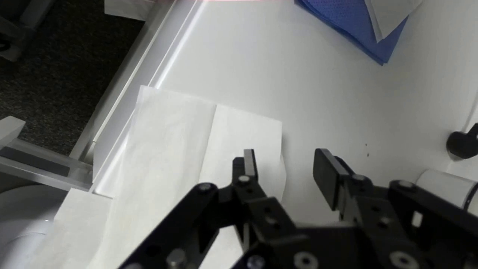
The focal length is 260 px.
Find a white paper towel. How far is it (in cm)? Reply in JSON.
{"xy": [70, 244], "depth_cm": 21.2}
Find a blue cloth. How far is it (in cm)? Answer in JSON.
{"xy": [342, 13], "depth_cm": 29.3}
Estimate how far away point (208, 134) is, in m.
0.25
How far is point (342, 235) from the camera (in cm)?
8.4
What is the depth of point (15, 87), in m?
0.87
